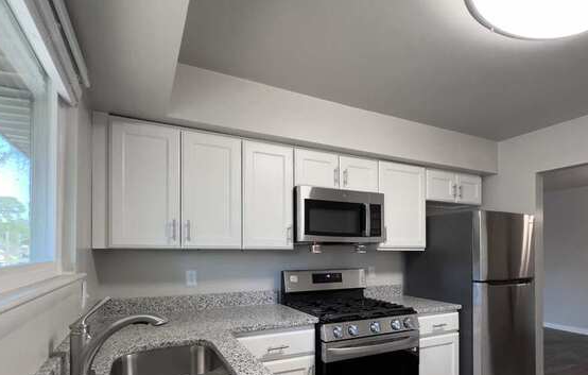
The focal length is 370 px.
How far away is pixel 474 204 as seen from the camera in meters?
3.59

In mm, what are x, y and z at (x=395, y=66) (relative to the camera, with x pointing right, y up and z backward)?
(599, 714, -2173)

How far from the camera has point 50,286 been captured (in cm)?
102

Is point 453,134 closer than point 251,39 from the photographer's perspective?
No

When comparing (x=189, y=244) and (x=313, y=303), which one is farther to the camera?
(x=313, y=303)

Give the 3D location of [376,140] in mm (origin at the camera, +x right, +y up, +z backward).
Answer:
(643, 365, -2882)

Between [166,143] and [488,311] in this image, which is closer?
[166,143]

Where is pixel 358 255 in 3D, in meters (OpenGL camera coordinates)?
(0.56, -0.59, -3.22)

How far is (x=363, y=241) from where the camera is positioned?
2.82 meters

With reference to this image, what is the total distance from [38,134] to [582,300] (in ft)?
23.4

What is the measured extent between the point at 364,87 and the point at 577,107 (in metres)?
1.72

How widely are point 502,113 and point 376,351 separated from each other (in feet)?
6.71

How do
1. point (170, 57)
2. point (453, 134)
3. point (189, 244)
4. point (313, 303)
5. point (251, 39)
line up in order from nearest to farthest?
point (170, 57) < point (251, 39) < point (189, 244) < point (313, 303) < point (453, 134)

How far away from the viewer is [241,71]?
2267 millimetres

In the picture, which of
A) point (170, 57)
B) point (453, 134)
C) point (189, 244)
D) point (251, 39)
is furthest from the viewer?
point (453, 134)

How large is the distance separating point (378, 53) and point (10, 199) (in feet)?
5.83

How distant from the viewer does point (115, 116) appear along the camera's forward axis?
2.15 metres

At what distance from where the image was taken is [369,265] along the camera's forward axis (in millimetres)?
3294

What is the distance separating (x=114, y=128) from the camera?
214 centimetres

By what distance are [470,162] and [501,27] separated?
2.11m

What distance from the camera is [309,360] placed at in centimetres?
222

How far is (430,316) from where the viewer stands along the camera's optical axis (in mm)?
2743

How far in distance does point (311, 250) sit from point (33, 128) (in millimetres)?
2046
